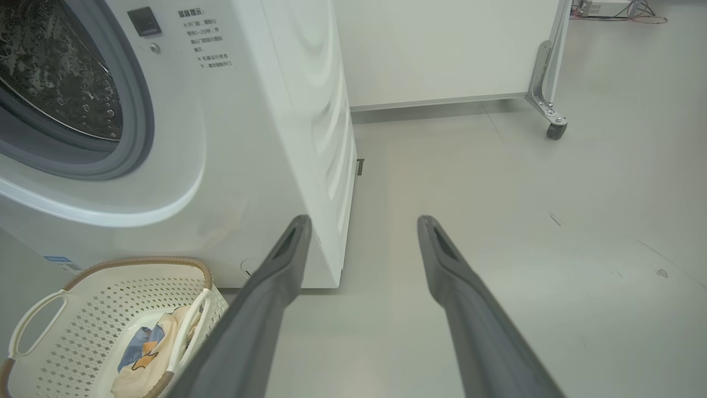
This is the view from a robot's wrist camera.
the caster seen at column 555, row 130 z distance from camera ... 775 millimeters
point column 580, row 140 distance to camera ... 770 millimeters
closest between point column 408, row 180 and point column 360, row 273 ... point column 360, row 273
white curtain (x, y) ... not in frame
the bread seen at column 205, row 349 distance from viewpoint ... no bread visible
